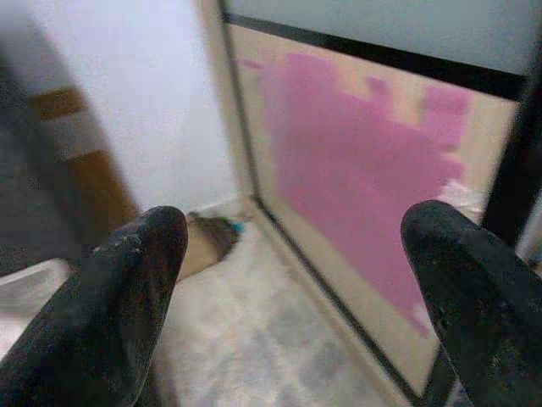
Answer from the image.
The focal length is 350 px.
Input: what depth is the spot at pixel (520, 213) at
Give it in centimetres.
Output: 31.5
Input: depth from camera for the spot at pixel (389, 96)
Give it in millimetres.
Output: 412
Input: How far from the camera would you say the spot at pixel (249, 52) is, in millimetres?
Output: 777
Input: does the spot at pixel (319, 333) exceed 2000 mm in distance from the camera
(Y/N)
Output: N
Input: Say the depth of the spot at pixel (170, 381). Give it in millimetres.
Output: 832
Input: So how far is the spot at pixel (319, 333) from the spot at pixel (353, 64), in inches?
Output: 26.5
